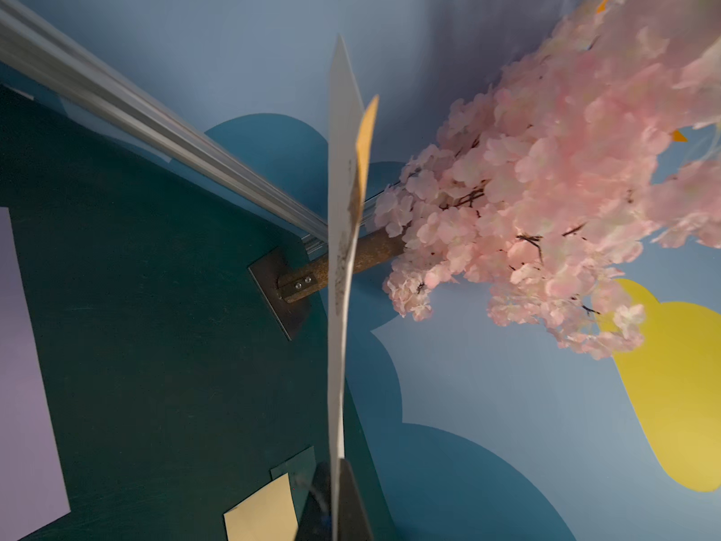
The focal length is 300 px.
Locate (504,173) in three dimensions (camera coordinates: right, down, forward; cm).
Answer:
(15.2, -9.5, 35.1)

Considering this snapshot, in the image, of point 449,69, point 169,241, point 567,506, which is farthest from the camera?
point 567,506

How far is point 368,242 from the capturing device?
49.3cm

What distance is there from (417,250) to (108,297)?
1.213 feet

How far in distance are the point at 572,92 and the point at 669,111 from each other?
0.07m

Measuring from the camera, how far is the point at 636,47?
278 mm

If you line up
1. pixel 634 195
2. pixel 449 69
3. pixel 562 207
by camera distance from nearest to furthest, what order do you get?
pixel 634 195, pixel 562 207, pixel 449 69

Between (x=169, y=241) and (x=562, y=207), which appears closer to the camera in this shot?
(x=562, y=207)

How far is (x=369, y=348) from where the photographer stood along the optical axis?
0.72 m

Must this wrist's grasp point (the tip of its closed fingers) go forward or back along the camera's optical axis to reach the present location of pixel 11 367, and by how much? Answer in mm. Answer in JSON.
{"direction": "forward", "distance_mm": 89}

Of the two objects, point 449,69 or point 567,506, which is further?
point 567,506

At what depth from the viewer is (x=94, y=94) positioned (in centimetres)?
25.3

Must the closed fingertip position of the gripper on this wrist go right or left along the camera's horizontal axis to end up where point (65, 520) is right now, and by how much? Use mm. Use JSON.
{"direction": "left", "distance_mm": 191}

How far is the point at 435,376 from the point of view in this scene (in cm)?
67.3

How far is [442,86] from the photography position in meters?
0.48

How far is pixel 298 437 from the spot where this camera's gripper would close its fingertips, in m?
0.40

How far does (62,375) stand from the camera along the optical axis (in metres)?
0.20

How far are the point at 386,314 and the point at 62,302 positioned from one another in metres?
0.58

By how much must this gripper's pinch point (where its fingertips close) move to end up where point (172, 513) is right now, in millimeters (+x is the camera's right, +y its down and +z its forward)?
(-156, 141, 145)

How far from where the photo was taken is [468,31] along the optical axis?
421 mm

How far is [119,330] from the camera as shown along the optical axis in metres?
0.26

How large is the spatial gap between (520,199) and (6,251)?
1.495 feet

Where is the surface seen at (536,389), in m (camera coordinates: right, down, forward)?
(0.346, 0.223, 0.620)

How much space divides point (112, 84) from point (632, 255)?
497mm

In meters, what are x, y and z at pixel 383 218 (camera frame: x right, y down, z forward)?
(0.031, -0.068, 0.461)

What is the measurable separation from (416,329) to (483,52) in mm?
472
